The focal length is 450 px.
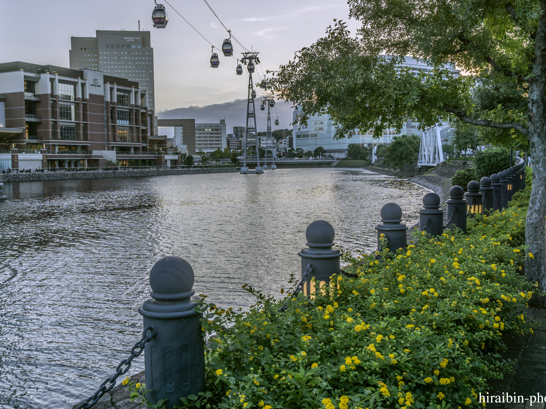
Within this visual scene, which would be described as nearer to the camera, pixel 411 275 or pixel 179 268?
pixel 179 268

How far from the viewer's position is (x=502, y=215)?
10.1 meters

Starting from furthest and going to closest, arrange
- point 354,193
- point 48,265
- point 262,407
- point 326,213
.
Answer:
point 354,193
point 326,213
point 48,265
point 262,407

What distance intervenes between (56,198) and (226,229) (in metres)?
20.9

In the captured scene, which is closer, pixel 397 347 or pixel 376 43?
pixel 397 347

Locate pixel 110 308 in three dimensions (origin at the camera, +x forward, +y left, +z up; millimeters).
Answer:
(7819, 2822, -1821)

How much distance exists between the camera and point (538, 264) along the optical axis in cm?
624

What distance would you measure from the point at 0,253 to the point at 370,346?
12729 millimetres

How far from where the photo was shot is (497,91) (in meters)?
16.3

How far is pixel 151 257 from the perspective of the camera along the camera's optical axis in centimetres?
1201

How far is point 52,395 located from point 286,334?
3077 mm

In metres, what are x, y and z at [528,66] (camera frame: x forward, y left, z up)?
(8.29, -4.59, 2.49)

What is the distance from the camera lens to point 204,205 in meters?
26.1

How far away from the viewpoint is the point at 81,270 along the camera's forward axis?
1063 cm

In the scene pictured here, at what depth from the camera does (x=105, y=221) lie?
777 inches

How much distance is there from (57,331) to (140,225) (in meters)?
11.6

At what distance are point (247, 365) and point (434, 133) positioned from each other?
76080 mm

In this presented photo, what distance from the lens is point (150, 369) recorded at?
10.2 ft

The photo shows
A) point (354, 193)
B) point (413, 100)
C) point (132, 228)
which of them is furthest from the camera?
point (354, 193)

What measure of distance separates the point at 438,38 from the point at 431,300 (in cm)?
468

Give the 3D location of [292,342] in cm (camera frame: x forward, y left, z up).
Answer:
(359, -15, -109)

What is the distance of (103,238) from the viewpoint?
15.2 m

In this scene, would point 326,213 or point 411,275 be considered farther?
point 326,213
